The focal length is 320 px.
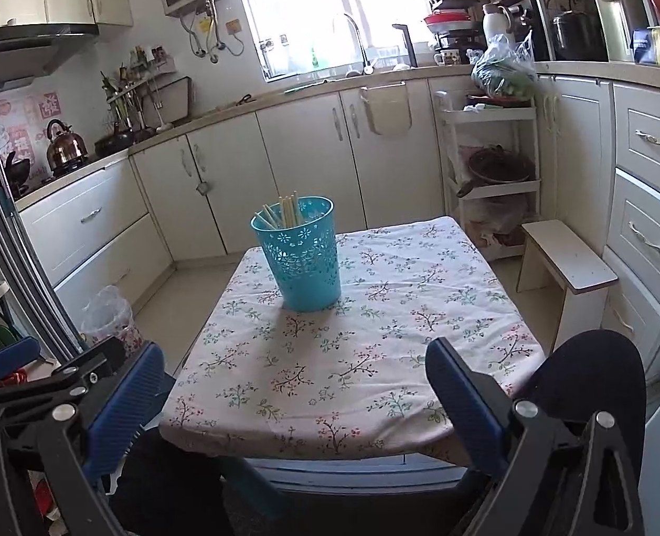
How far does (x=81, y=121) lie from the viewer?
4.946 ft

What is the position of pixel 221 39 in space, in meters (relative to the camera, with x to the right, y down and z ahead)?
(-0.622, -1.382, 1.507)

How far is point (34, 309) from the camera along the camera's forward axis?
47.7 centimetres

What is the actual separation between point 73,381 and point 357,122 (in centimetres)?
134.4

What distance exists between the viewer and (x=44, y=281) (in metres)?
0.606

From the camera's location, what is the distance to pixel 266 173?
4.640 feet

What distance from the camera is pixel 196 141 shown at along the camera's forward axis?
1347 mm

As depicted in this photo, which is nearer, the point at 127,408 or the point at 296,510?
the point at 127,408

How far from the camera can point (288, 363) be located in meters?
0.440

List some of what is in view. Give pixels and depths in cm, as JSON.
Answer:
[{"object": "chopsticks", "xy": [285, 212], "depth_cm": 54.8}, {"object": "small white stool", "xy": [568, 265], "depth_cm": 72.1}, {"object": "basket", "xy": [301, 259], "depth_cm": 47.9}]

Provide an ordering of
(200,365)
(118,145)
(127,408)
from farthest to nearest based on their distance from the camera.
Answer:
(118,145), (200,365), (127,408)

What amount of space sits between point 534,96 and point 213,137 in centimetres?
137.5

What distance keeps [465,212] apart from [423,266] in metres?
0.689

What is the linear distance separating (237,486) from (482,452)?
1.821ft

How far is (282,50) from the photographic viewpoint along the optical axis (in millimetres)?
1591

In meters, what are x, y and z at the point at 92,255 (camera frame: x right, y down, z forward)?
(-1.053, -0.047, 1.157)

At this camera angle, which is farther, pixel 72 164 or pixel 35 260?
pixel 72 164

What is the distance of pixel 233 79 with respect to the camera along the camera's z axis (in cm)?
165.5
